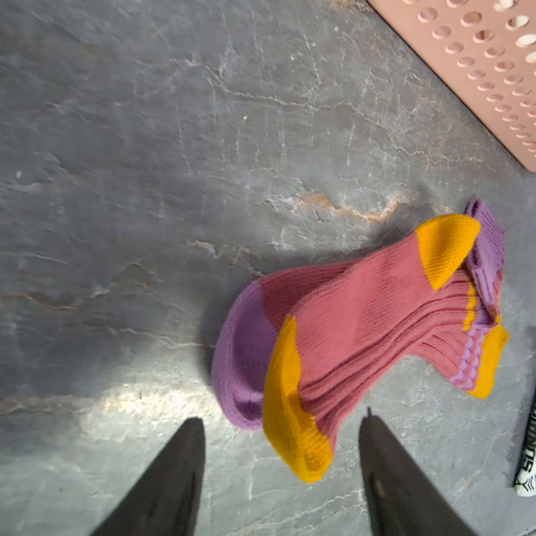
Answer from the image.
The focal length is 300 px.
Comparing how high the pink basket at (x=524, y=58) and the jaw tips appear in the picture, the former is higher.
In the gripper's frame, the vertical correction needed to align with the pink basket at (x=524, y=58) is 10.9 cm up.
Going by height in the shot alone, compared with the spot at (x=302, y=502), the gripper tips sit higher.
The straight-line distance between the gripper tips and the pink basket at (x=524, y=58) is 22.7 cm.
